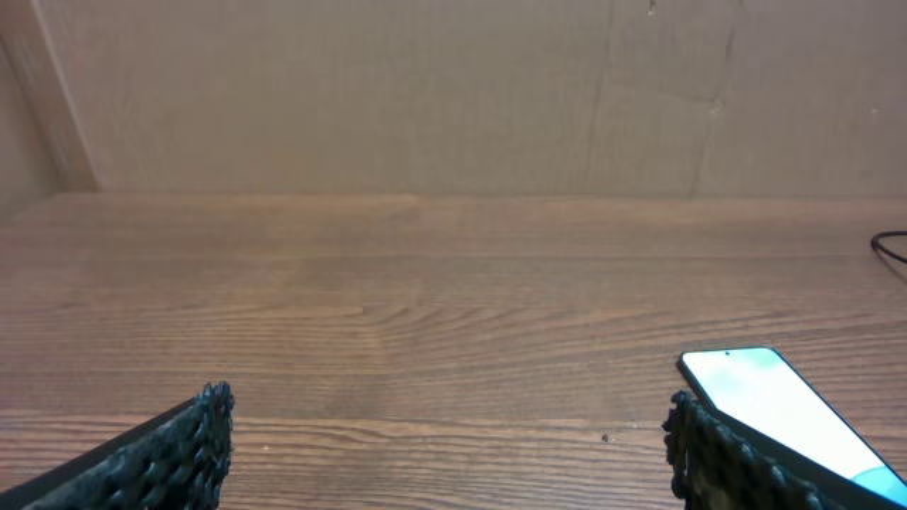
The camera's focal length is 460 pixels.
Operator: Along the approach axis only, how far from the fingertips to the phone? Tell me briefly.
Robot: 0.174 meters in the pointing direction.
Operator: In which lateral direction, left or right, does the phone sit relative to the gripper? Tell me briefly.
Robot: Easy: right.
